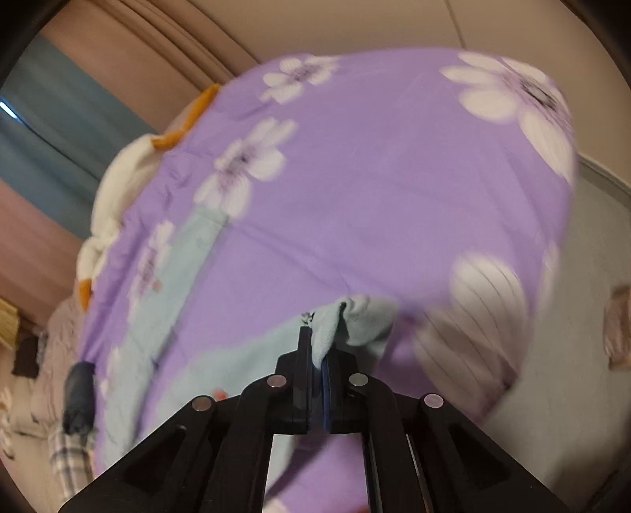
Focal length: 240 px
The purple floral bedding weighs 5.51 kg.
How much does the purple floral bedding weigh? 5.51 kg
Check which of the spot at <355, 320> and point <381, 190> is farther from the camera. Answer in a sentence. Point <381, 190> is farther.
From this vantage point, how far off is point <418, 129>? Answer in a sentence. I'd estimate 18.7 centimeters.
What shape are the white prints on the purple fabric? Flowers with rounded petals
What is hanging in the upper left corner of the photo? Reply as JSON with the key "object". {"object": "curtains"}
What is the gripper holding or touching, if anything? The gripper is pinching a piece of pale blue-green fabric between its jaws.
